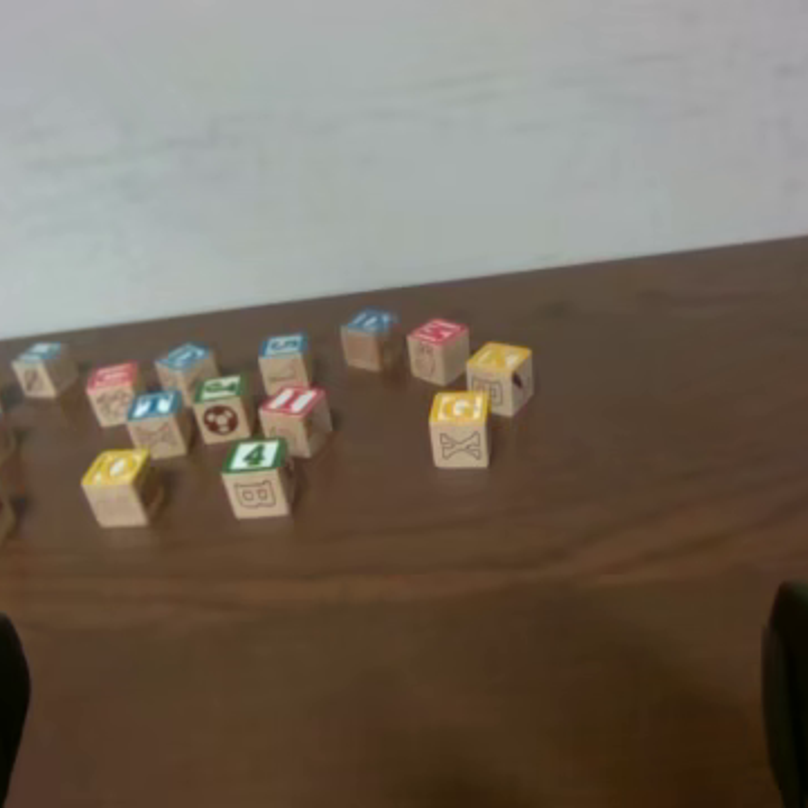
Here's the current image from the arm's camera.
In the direction the gripper is pointing, how far off is the yellow block @ [461, 407]? Tell me briefly.
Answer:
Approx. 286 mm.
L/R offset to the yellow block @ [461, 407] from the tips? Tell me briefly.
Answer:
Close to 44 mm right.
